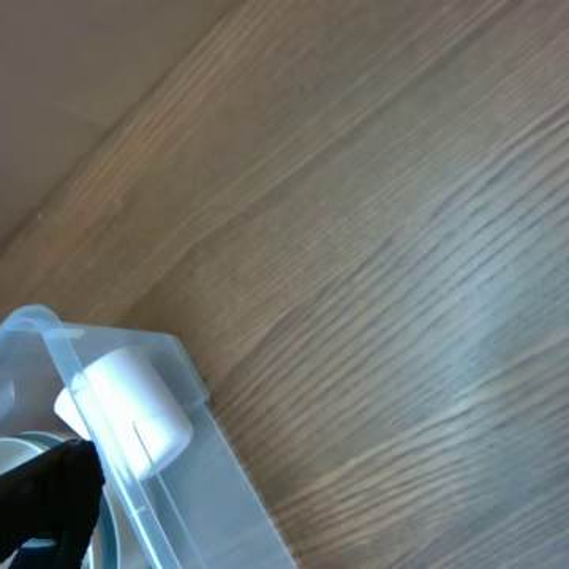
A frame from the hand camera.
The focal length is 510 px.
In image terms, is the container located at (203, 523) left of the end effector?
yep
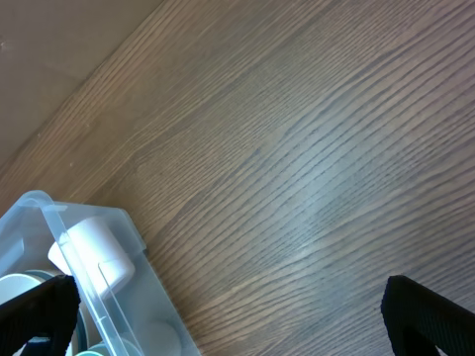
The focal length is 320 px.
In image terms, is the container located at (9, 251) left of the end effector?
yep
